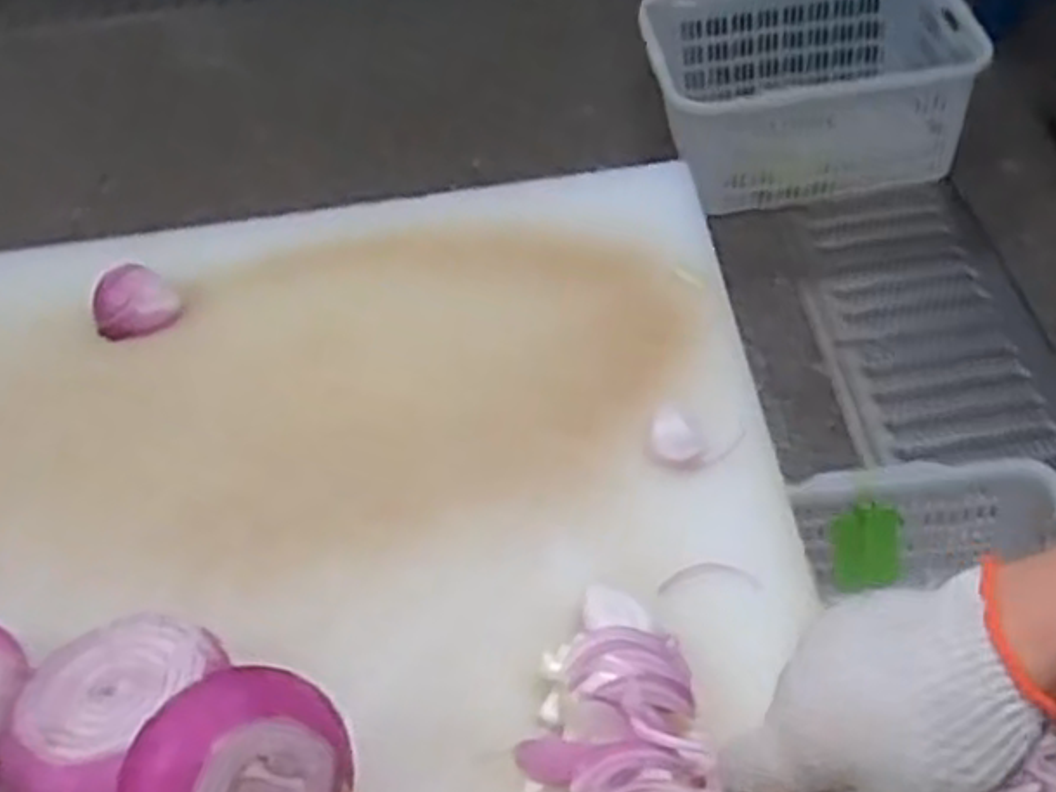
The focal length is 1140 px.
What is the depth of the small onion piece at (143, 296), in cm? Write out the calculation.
Edges: (90, 303), (185, 304)
Real span ≈ 6.3 cm
Apparent span = sqrt((185 - 90)^2 + (304 - 303)^2) = 95 px
Distance from the camera = focal length * real span / apparent span = 1140 * 6.3 / 95 = 75.6 cm
